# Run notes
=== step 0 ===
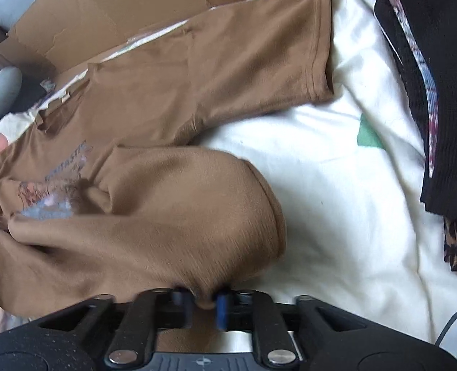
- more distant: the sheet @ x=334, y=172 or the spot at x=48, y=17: the spot at x=48, y=17
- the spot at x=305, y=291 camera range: 6.4 in
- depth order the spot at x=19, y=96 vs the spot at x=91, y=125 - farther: the spot at x=19, y=96
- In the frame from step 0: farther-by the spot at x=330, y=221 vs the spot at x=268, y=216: 2.1 in
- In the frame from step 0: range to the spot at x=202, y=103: 10.1 in
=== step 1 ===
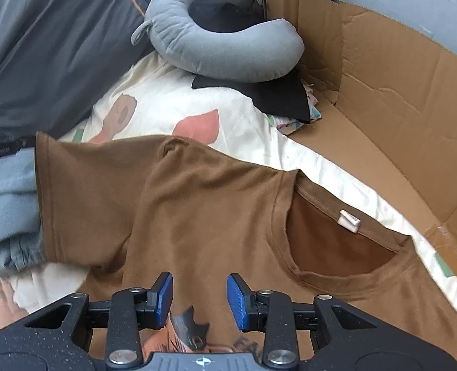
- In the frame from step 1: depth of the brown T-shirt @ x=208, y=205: 13.7 in
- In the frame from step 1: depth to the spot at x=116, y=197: 13.5 in
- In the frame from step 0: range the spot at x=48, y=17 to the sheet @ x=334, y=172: 24.9 in
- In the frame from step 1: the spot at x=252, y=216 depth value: 12.9 in
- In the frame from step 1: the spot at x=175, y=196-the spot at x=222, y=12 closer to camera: the spot at x=175, y=196
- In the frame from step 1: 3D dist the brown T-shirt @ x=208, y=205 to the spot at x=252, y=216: 2.4 in
